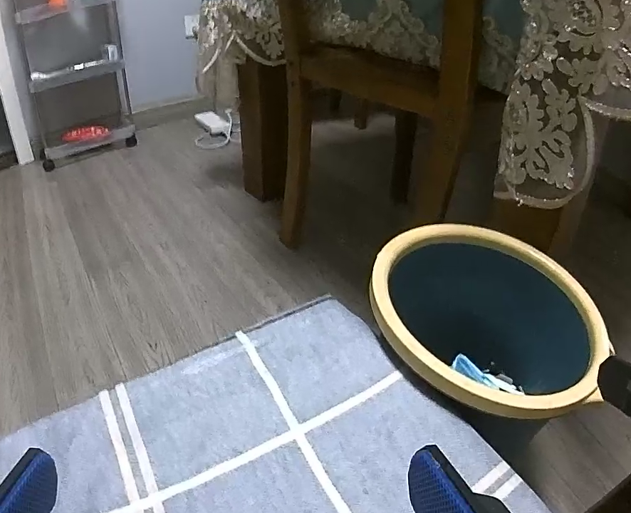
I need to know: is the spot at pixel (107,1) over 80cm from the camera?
yes

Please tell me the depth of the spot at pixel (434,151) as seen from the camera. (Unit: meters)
0.582

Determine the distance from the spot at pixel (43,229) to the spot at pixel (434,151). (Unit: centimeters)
93.6

